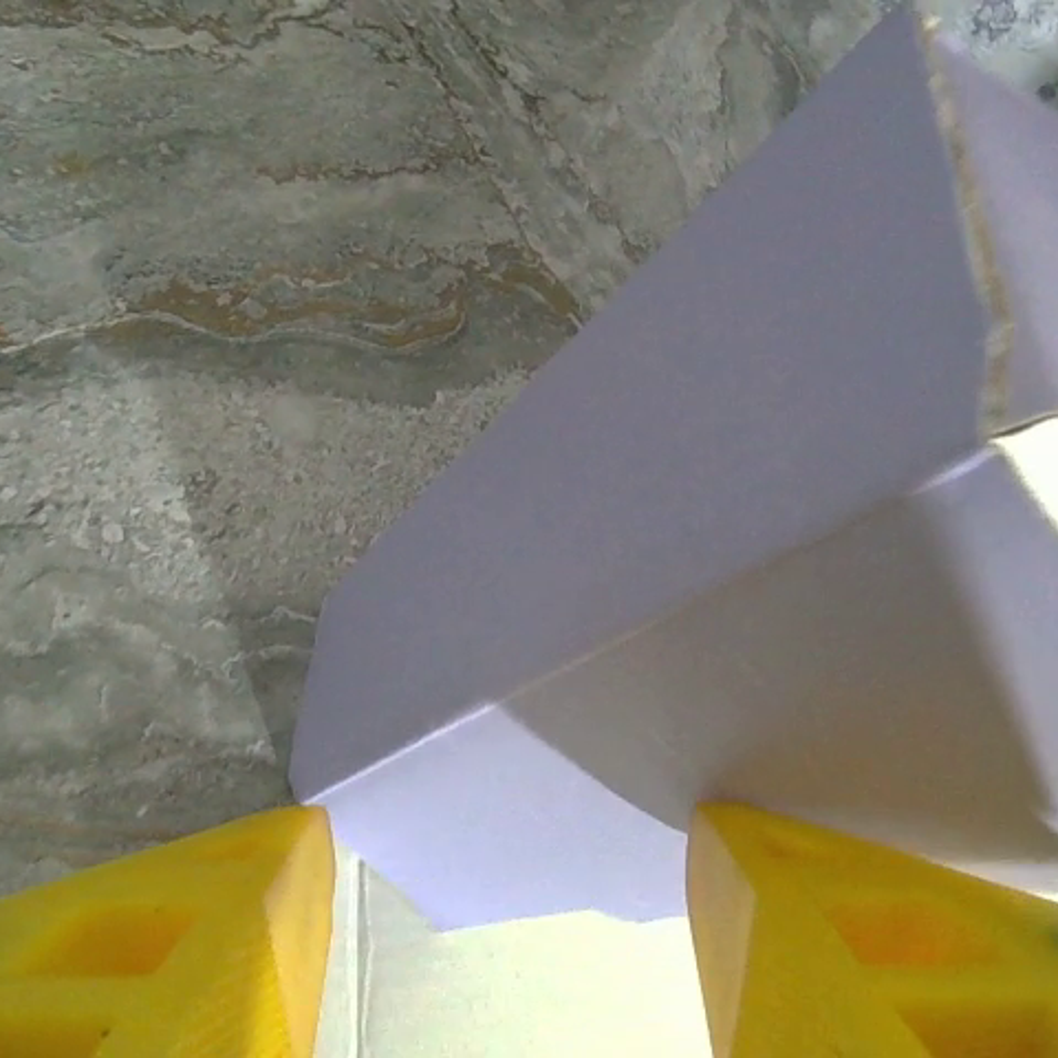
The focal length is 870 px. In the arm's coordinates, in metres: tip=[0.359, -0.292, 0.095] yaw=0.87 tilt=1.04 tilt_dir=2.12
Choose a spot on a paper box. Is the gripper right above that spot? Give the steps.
Paper box: pixel (746, 560)
Where the gripper would land: (306, 915)
Gap right in the picture ≈ -0.002 m
Gap up in the picture ≈ 0.016 m
Picture right, in the arm's axes = (cos(yaw), sin(yaw)) = (cos(0.87), sin(0.87)) = (0.645, 0.764)
Picture up, in the arm's axes = (-sin(yaw), cos(yaw)) = (-0.764, 0.645)
Move = gap right × picture right + gap up × picture up = -0.002 × (0.645, 0.764) + 0.016 × (-0.764, 0.645) = (-0.014, 0.009) m
New position = tip + move = (0.359, -0.292) + (-0.014, 0.009) = (0.345, -0.283) m
Distance to move = √((-0.014)² + 0.009²) = 0.017 m
Lined up (within 0.02 m)? 0.017 < 0.02, so yes
